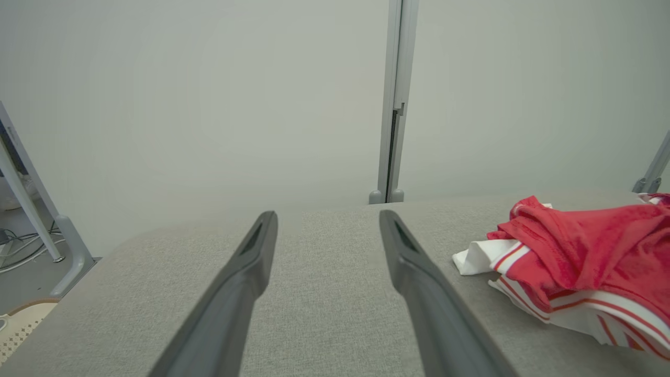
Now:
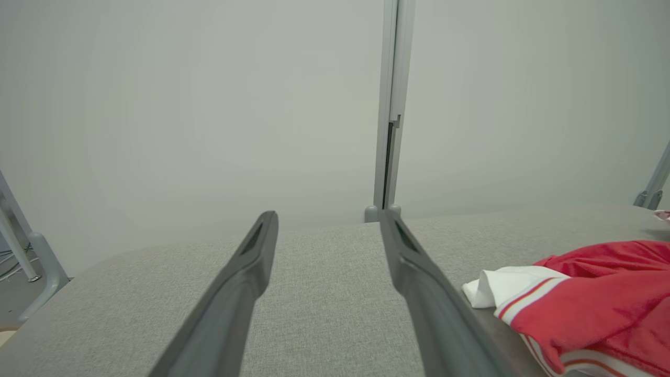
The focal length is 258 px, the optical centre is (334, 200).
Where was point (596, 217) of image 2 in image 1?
[585, 199]
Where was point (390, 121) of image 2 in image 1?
[394, 109]
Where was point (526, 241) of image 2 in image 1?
hidden
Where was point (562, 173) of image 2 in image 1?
[562, 159]
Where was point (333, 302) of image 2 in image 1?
[341, 268]
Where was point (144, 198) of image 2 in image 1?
[162, 182]
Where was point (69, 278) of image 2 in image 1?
[93, 258]
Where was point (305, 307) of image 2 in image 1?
[318, 271]
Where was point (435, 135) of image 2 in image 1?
[437, 122]
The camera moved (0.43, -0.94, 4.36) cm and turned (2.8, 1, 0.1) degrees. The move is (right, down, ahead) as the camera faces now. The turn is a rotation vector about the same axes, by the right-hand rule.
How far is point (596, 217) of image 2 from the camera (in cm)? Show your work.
Match in image 1: (585, 199)
Lens distortion: too large to triangulate
Estimated depth ≈ 45.6 cm
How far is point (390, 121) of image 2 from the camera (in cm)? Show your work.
Match in image 1: (394, 109)
Lens distortion: small
Corrected for the turn = (394, 109) rotated by (-2.8, -1, -0.1) degrees = (388, 123)
Disparity in x = 388 − 390 = -2 px, too small to triangulate
Estimated depth ≈ 69.0 cm
